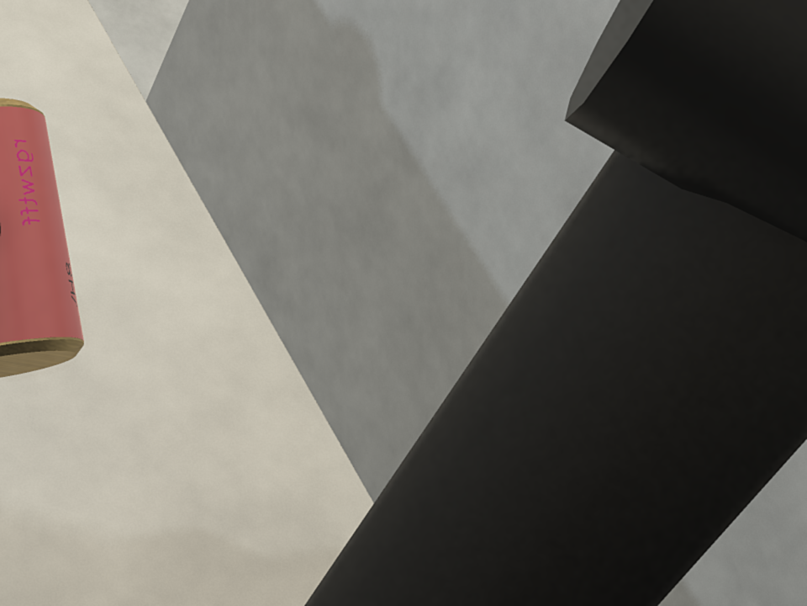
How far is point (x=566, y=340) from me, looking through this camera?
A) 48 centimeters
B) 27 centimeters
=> A
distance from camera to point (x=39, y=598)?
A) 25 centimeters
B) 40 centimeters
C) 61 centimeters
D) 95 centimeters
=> D
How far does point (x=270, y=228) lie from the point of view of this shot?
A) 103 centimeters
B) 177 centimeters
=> B
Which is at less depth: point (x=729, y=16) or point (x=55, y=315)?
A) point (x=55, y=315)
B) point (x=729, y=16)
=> B
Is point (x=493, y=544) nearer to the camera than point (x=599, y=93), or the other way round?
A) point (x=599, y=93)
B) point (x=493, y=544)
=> A
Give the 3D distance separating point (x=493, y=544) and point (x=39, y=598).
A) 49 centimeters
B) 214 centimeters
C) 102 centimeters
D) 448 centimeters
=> A
